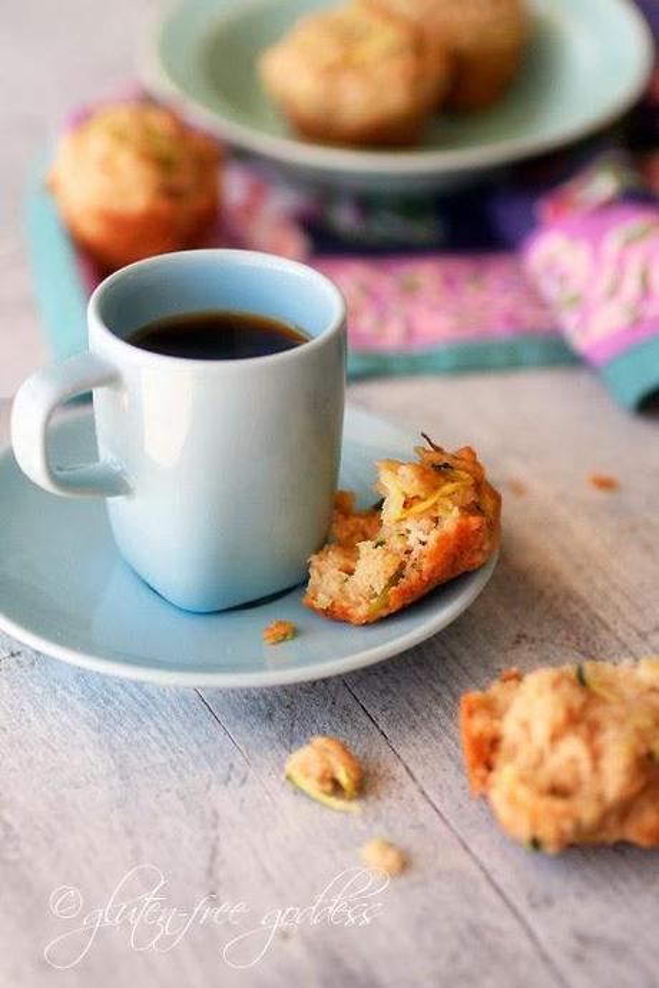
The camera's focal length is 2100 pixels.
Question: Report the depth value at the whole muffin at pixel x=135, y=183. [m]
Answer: 0.622 metres

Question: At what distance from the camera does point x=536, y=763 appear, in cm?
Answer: 42.1 centimetres

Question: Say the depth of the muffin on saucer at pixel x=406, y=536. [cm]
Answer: 47.1 centimetres

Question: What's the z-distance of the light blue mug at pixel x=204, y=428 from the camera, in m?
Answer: 0.447 metres

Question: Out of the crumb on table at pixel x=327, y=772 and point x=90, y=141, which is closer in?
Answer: the crumb on table at pixel x=327, y=772

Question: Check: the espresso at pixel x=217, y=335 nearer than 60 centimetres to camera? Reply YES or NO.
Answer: YES

